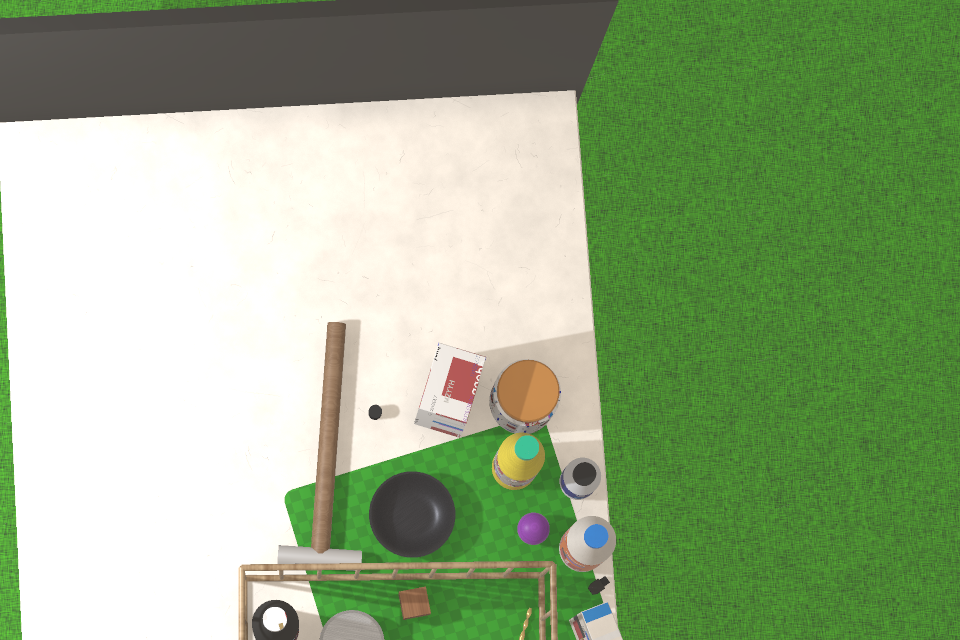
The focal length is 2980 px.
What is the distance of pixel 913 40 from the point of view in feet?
15.587

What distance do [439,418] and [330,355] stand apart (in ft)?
0.650

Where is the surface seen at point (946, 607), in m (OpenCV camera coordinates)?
(0.723, 0.445, 4.608)

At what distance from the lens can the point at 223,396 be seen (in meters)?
3.956

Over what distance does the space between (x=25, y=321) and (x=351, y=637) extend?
60.5 centimetres

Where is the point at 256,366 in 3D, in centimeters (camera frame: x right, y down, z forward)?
(-29.8, 6.2, 396.5)

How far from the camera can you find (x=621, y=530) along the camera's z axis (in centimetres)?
459.7

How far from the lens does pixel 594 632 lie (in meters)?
3.761

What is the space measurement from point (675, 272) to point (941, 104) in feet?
1.674

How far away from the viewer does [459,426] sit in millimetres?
3859

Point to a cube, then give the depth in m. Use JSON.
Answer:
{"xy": [414, 603], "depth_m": 3.891}

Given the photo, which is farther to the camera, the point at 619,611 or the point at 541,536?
the point at 619,611

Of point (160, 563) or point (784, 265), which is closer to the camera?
point (160, 563)

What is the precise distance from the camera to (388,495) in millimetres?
3936

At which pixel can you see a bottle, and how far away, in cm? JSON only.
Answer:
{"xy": [518, 461], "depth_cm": 377.6}

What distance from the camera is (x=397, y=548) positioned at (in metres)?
3.918

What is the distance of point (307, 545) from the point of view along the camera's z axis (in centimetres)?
393.1

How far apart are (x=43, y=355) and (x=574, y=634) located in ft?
2.609

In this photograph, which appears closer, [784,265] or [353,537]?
[353,537]
